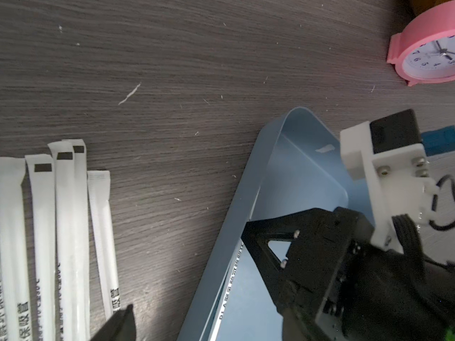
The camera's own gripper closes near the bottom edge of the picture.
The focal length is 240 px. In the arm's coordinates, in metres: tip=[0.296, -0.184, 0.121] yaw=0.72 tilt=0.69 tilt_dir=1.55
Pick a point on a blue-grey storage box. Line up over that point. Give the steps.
Blue-grey storage box: pixel (294, 178)
Where the gripper would land: (137, 262)
Offset right in the picture ~ 0.168 m
Offset up in the picture ~ 0.066 m
Picture right, in the arm's axes = (cos(yaw), sin(yaw)) = (cos(0.72), sin(0.72)) = (0.752, 0.659)
Picture up, in the arm's axes = (-sin(yaw), cos(yaw)) = (-0.659, 0.752)
Move = offset right * picture right + offset up * picture up = 0.168 * (0.752, 0.659) + 0.066 * (-0.659, 0.752) = (0.083, 0.160) m
Target = tip + move = (0.296, -0.184) + (0.083, 0.160) = (0.379, -0.024) m
Distance to move = sqrt(0.083**2 + 0.160**2) = 0.180 m
Already lined up (within 0.02 m)? 0.180 >= 0.02, so no
